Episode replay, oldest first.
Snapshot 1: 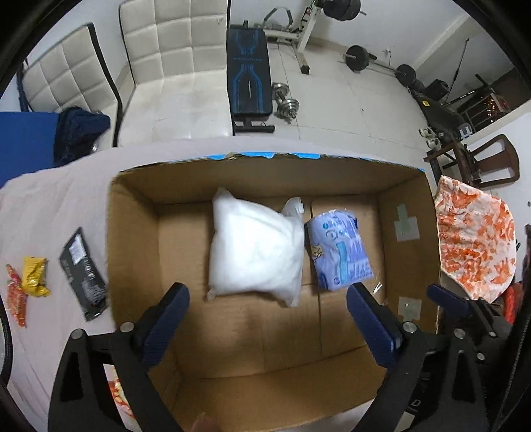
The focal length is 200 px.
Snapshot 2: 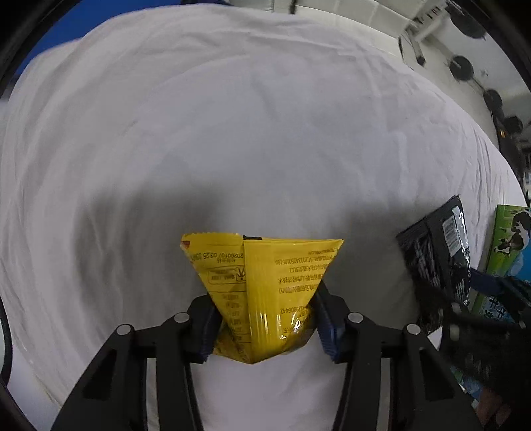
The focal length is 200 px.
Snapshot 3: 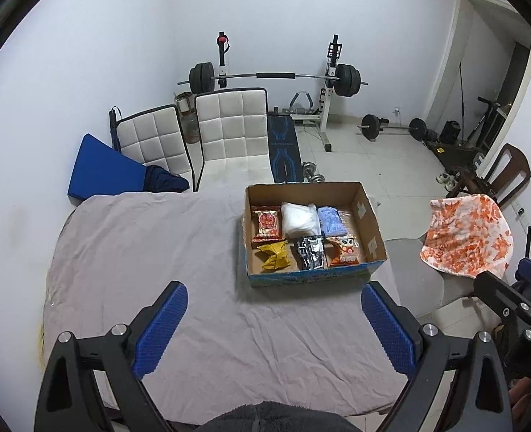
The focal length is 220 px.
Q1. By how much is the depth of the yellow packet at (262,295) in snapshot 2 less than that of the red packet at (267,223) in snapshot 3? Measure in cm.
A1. 53.8 centimeters

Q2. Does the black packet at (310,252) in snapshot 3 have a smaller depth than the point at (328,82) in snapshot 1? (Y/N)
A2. Y

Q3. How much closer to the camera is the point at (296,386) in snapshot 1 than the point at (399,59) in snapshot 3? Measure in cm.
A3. 144.7 centimeters

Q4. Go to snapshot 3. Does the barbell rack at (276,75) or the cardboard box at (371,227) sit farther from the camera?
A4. the barbell rack

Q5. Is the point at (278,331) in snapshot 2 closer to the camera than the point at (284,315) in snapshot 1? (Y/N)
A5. Y

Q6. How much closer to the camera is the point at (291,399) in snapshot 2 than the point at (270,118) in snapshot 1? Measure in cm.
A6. 100.4 centimeters

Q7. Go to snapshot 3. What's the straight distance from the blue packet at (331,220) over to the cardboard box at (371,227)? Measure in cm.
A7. 11.9 centimeters

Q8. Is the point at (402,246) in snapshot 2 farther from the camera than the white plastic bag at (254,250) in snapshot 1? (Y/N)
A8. N

